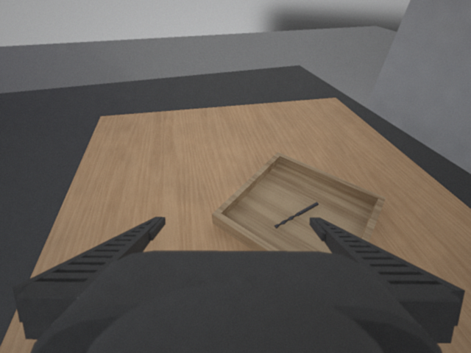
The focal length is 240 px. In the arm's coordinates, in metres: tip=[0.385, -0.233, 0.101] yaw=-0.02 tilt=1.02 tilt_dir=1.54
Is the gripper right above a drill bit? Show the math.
Drill bit: pixel (297, 214)
Going straight down, the gripper lands at: (235, 264)
Offset right in the picture ≈ 0.058 m
Offset up in the picture ≈ 0.049 m
Picture right, in the arm's axes = (cos(yaw), sin(yaw)) = (cos(-0.02), sin(-0.02)) = (1.000, -0.020)
Picture up, in the arm's axes = (-sin(yaw), cos(yaw)) = (0.020, 1.000)
Move = offset right · picture right + offset up · picture up = 0.058 · (1.000, -0.020) + 0.049 · (0.020, 1.000) = (0.059, 0.048) m
New position = tip + move = (0.385, -0.233) + (0.059, 0.048) = (0.444, -0.185) m
Distance to move = √(0.059² + 0.048²) = 0.076 m
Lined up (within 0.02 m)? 0.076 ≥ 0.02, so no
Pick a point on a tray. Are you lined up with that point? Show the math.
Tray: pixel (288, 198)
Going straight down, the gripper lands at: (235, 264)
Offset right in the picture ≈ 0.053 m
Offset up in the picture ≈ 0.072 m
Picture right, in the arm's axes = (cos(yaw), sin(yaw)) = (cos(-0.02), sin(-0.02)) = (1.000, -0.020)
Picture up, in the arm's axes = (-sin(yaw), cos(yaw)) = (0.020, 1.000)
Move = offset right · picture right + offset up · picture up = 0.053 · (1.000, -0.020) + 0.072 · (0.020, 1.000) = (0.054, 0.071) m
New position = tip + move = (0.385, -0.233) + (0.054, 0.071) = (0.439, -0.162) m
Distance to move = √(0.054² + 0.071²) = 0.089 m
Lined up (within 0.02 m)? 0.089 ≥ 0.02, so no
